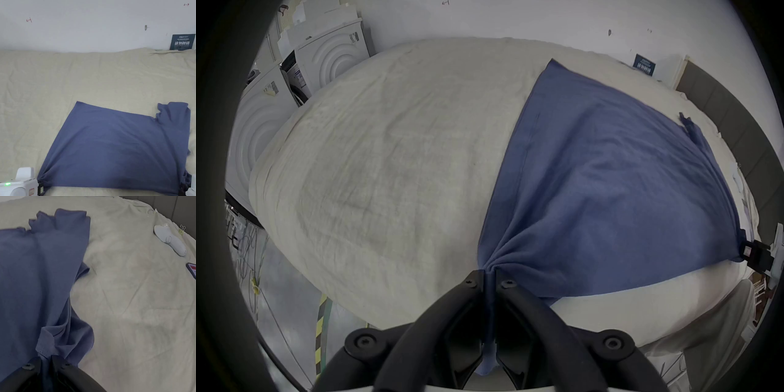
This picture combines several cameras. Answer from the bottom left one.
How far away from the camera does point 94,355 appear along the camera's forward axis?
0.489 feet

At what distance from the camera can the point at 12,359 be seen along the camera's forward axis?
0.12 m

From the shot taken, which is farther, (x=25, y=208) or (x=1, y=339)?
(x=25, y=208)

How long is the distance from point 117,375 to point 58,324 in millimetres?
92

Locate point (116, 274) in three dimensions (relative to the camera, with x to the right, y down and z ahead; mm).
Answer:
(34, -34, 239)

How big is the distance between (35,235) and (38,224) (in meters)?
0.06

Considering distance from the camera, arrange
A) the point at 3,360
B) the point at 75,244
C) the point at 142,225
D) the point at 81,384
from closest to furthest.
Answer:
the point at 81,384 → the point at 3,360 → the point at 75,244 → the point at 142,225

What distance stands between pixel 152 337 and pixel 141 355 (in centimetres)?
3.1

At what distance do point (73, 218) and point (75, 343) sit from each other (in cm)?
30.8

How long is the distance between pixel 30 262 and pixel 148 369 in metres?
0.23

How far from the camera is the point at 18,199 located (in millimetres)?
745

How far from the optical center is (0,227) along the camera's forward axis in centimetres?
29.9

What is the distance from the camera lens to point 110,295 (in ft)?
0.68

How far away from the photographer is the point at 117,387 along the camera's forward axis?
133 mm

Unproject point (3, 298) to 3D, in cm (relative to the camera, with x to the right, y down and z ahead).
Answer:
(-12.9, 0.5, 15.5)

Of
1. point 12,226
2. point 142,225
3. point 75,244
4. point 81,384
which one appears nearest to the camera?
point 81,384

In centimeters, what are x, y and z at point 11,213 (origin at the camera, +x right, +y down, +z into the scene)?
(-30.9, -33.3, 39.5)

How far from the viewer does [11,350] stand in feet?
0.41

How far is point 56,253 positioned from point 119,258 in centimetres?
12.4

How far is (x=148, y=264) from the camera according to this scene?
0.922 feet

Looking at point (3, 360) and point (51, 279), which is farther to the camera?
point (51, 279)

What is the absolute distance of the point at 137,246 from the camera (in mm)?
320

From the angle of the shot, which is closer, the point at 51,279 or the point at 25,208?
the point at 51,279
